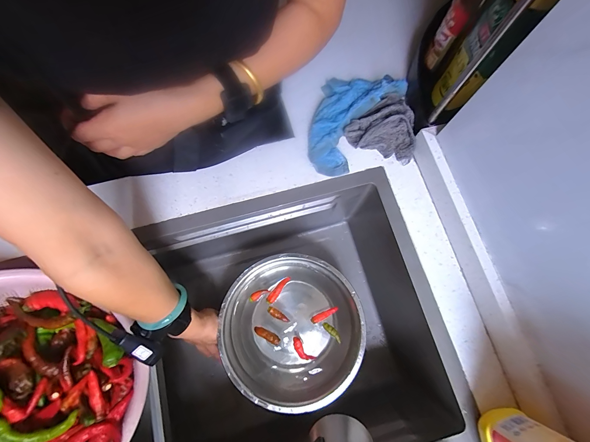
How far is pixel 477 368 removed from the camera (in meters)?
0.37

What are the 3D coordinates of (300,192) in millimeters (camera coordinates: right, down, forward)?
(9, -44, 417)

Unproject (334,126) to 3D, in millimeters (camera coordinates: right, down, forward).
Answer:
(66, -155, 445)

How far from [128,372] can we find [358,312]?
365mm

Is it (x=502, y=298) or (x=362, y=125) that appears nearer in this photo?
(x=502, y=298)

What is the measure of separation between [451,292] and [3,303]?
2.173ft

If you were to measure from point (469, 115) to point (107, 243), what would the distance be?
1.741ft

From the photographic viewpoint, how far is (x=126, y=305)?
11.60 inches

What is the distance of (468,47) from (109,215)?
467mm

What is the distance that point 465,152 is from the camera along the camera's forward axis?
17.90 inches

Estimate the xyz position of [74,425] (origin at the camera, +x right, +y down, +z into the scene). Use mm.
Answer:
(-295, 274, 362)

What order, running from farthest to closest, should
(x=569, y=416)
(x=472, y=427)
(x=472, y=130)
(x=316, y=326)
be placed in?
1. (x=316, y=326)
2. (x=472, y=130)
3. (x=472, y=427)
4. (x=569, y=416)

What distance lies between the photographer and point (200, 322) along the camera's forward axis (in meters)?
0.42

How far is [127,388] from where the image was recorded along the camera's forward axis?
39.4 cm

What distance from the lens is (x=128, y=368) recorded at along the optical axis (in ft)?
1.28

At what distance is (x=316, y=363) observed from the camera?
49.7 centimetres

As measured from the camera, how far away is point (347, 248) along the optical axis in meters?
0.61

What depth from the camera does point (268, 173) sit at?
43.8 cm

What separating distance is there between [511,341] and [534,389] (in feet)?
0.19

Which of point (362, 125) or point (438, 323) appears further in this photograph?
point (362, 125)

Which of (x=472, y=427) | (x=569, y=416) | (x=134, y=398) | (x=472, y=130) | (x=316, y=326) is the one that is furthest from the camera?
(x=316, y=326)

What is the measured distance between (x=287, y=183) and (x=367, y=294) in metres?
0.31
